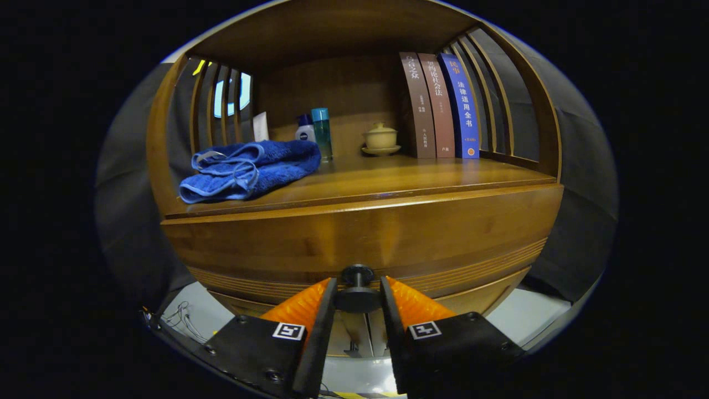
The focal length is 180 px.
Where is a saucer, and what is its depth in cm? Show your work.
Pixel: (381, 152)
Endpoints: (364, 151), (399, 149)
Size in the image = √((399 - 364)² + (151 - 149)²) = 35 px
Real size ≈ 7.6 cm
Depth = focal length · real size / size in the image = 180 · 7.6 / 35 = 39.1 cm
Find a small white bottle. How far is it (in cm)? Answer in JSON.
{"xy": [304, 130], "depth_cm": 37.8}
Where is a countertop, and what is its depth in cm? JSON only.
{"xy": [420, 175], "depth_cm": 17.7}
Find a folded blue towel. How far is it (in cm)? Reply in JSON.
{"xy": [249, 169], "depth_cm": 16.8}
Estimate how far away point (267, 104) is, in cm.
38.8
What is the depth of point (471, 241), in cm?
13.0
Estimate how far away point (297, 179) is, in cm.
22.5
